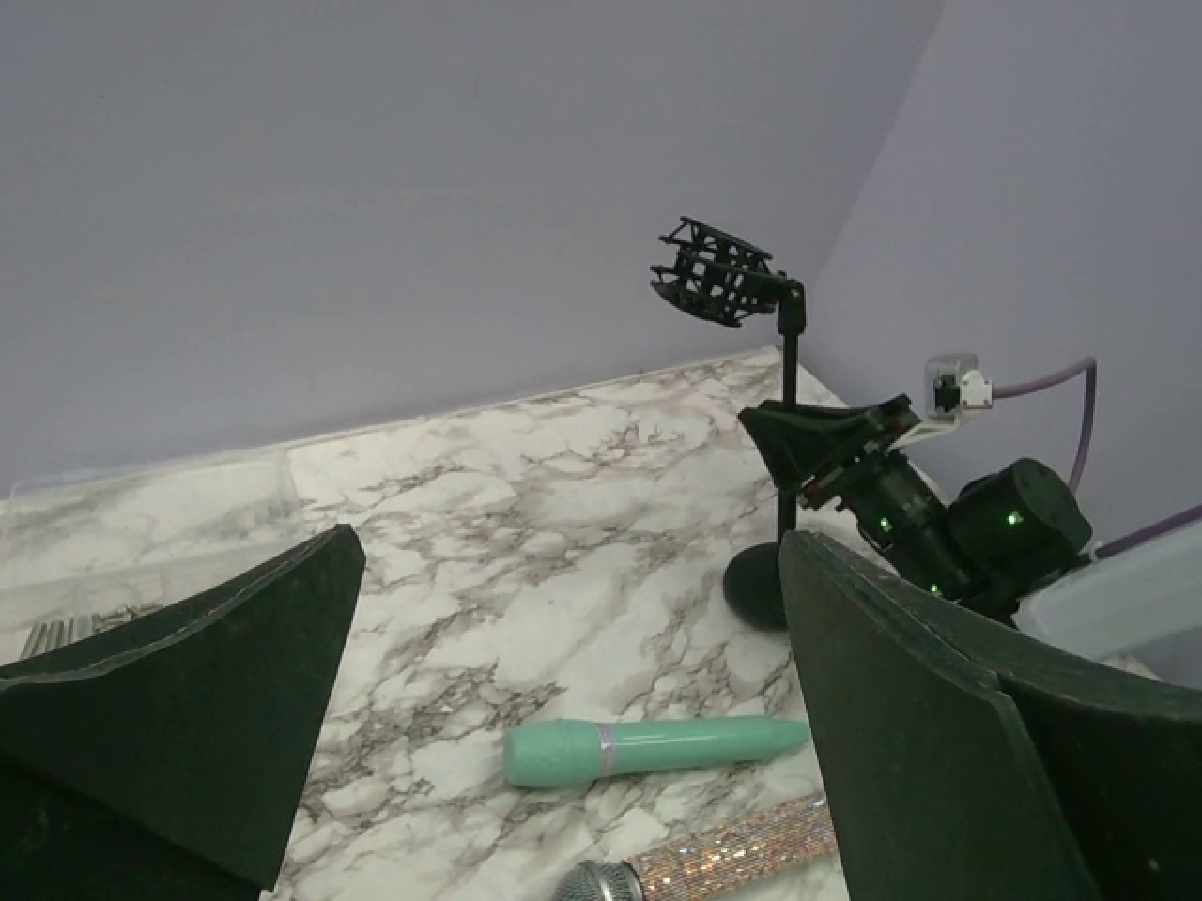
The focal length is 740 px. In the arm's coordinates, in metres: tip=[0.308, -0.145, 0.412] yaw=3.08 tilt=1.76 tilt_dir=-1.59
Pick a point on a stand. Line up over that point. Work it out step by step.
Stand: at (722, 274)
Spot straight below the gripper: below the image
Error right in the image ≈ 0.111 m
Error up in the image ≈ 0.380 m
Image right, in the arm's axes = (cos(yaw), sin(yaw)) = (cos(3.08), sin(3.08)) = (-0.998, 0.062)
Image up, in the arm's axes = (-sin(yaw), cos(yaw)) = (-0.062, -0.998)
Move = error right × image right + error up × image up = 0.111 × (-0.998, 0.062) + 0.380 × (-0.062, -0.998) = (-0.134, -0.372) m
New position = tip + move = (0.308, -0.145) + (-0.134, -0.372) = (0.174, -0.517) m
Distance to move = √((-0.134)² + (-0.372)²) = 0.395 m
Lined up before the move (within 0.02 m)? 0.395 ≥ 0.02, so no
